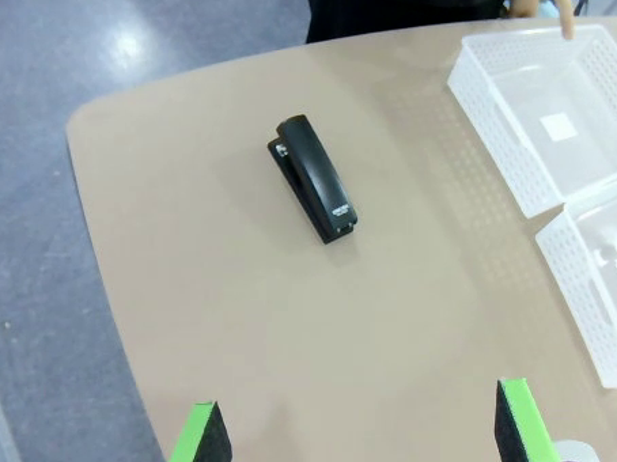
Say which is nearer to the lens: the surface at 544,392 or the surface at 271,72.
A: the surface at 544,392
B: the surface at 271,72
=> A
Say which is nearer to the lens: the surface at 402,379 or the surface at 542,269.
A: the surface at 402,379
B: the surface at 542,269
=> A
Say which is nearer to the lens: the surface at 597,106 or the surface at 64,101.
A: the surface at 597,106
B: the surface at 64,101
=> A
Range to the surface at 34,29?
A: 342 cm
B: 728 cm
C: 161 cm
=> C
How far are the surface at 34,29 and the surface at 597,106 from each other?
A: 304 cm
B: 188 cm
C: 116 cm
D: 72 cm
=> B
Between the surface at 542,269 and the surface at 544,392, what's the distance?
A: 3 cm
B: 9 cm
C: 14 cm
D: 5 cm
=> C
